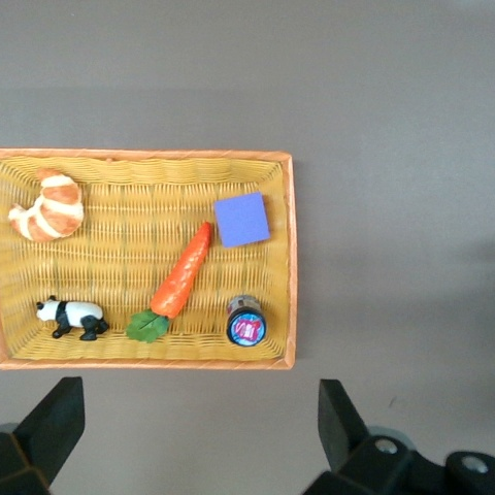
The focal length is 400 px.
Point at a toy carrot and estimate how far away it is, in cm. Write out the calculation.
Position in the image: (147, 325)
Edges: (136, 340), (208, 245)
Apparent span = √((208 − 136)² + (340 − 245)²) = 119 px
Real span ≈ 15.7 cm
Depth = focal length × real span / apparent span = 400 × 15.7 / 119 = 52.8 cm
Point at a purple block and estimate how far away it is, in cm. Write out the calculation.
Position in the image: (241, 221)
Edges: (217, 225), (265, 214)
Apparent span = √((265 − 217)² + (225 − 214)²) = 49 px
Real span ≈ 6.2 cm
Depth = focal length × real span / apparent span = 400 × 6.2 / 49 = 50.6 cm
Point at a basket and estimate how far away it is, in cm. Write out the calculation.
Position in the image: (147, 200)
Edges: (137, 151), (137, 367)
Apparent span = 367 − 151 = 216 px
Real span ≈ 27.7 cm
Depth = focal length × real span / apparent span = 400 × 27.7 / 216 = 51.3 cm
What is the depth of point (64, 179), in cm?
51.8
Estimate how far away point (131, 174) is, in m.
0.535
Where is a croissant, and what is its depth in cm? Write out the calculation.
Position in the image: (54, 217)
Edges: (30, 239), (71, 179)
Apparent span = √((71 − 30)² + (239 − 179)²) = 73 px
Real span ≈ 9.6 cm
Depth = focal length × real span / apparent span = 400 × 9.6 / 73 = 52.6 cm
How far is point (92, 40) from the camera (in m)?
0.543
